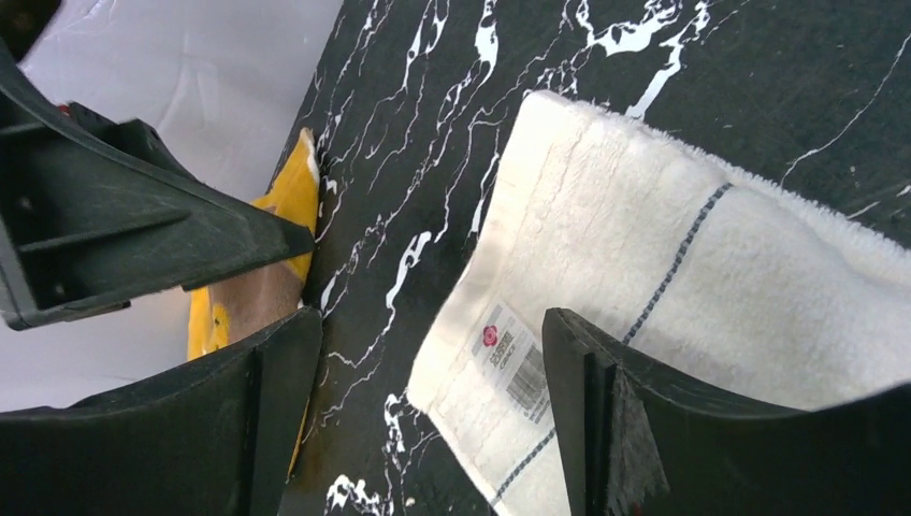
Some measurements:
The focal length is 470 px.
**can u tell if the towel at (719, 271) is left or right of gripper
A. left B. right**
B

